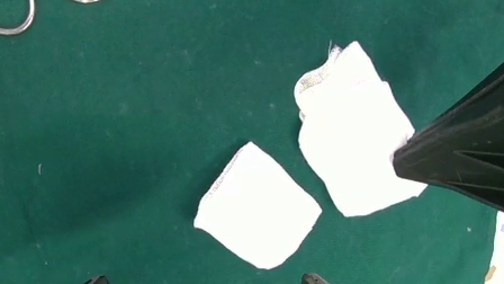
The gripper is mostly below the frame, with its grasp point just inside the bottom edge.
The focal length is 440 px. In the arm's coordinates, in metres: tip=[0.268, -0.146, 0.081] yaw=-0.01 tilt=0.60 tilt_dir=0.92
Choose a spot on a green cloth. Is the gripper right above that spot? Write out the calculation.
Green cloth: at (54, 158)
Going straight down, the gripper lands at: (157, 212)
Error right in the image ~ -0.041 m
Error up in the image ~ 0.030 m
Image right, in the arm's axes = (cos(yaw), sin(yaw)) = (cos(-0.01), sin(-0.01)) = (1.000, -0.010)
Image up, in the arm's axes = (-sin(yaw), cos(yaw)) = (0.010, 1.000)
Move = error right * image right + error up * image up = -0.041 * (1.000, -0.010) + 0.030 * (0.010, 1.000) = (-0.041, 0.030) m
Target = tip + move = (0.268, -0.146) + (-0.041, 0.030) = (0.227, -0.116) m
Length of the move = sqrt((-0.041)**2 + 0.030**2) = 0.051 m
Lined up (within 0.02 m)? 0.051 >= 0.02, so no
